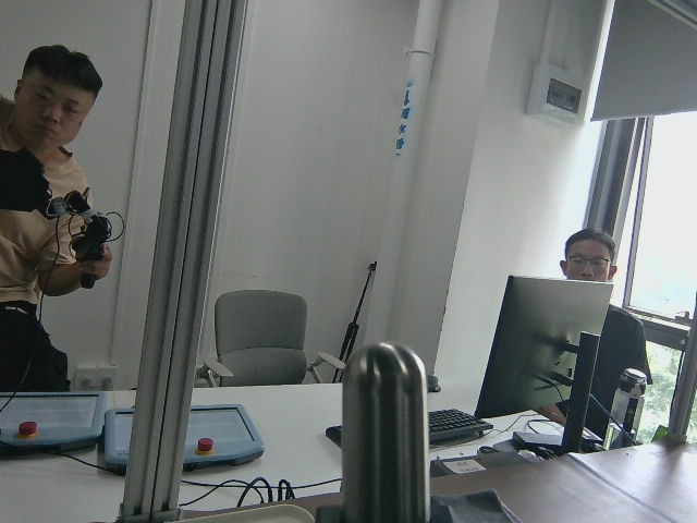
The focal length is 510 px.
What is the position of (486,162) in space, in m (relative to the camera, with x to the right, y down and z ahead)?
(0.667, -0.494, 2.465)

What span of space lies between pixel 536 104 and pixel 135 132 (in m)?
1.957

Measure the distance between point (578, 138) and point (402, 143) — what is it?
3.256ft

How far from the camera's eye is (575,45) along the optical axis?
263.0 centimetres

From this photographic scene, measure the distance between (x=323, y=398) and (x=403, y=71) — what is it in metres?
2.227

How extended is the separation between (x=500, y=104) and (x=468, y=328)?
112.0 cm

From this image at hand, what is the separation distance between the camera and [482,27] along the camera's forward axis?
2408 millimetres

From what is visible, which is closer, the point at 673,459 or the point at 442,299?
the point at 673,459

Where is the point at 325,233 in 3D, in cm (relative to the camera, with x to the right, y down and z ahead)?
(-13.9, -17.8, 293.3)

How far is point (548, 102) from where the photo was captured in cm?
254.0

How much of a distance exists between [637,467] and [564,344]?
31.4 cm

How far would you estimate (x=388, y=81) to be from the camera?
116.87 inches

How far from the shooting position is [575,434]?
119.4 cm

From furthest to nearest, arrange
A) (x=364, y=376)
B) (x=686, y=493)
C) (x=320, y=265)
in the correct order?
(x=320, y=265)
(x=686, y=493)
(x=364, y=376)

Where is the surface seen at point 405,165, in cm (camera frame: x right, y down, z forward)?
(29.9, -52.4, 267.0)

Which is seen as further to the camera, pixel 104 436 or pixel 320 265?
pixel 320 265

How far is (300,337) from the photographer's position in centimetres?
236.3

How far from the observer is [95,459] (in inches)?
37.49

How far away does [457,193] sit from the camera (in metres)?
2.465

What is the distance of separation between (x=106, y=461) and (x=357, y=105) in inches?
94.81

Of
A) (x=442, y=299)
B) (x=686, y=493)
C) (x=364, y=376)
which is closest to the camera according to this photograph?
(x=364, y=376)

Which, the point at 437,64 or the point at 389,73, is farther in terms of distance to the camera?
the point at 389,73

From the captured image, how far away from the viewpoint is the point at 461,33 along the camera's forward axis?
2.520 m
